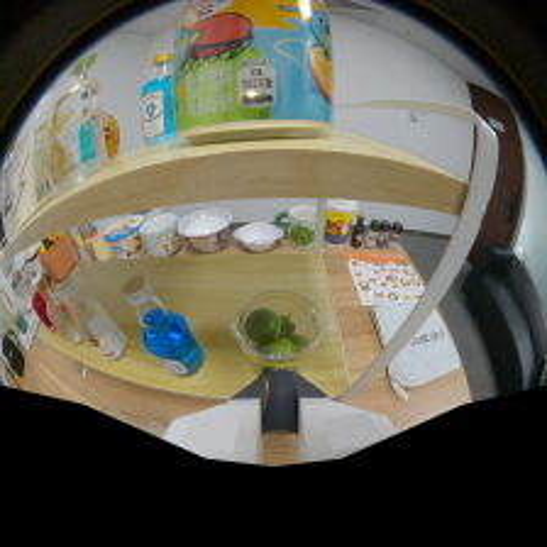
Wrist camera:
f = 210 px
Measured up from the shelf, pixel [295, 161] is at 16.8 cm.
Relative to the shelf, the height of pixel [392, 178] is 16.6 cm.
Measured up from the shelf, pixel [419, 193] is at 16.4 cm.
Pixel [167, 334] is 5.8 cm above the shelf.
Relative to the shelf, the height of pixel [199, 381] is 0.0 cm.
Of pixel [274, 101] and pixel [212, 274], pixel [274, 101] is higher.
